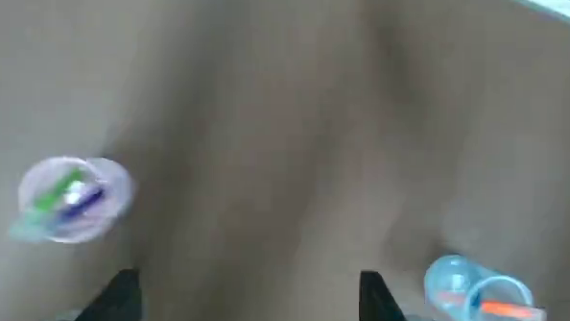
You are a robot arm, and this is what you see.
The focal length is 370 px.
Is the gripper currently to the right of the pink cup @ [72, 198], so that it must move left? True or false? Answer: True.
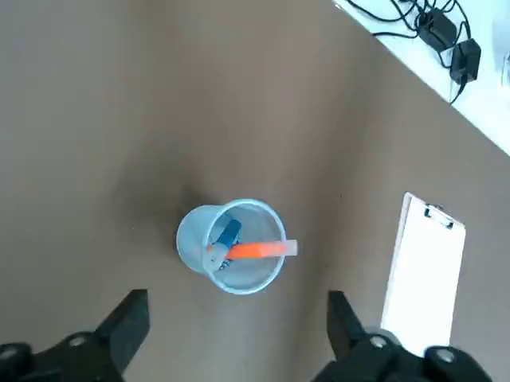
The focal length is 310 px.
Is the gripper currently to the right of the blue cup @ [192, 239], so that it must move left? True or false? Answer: True.
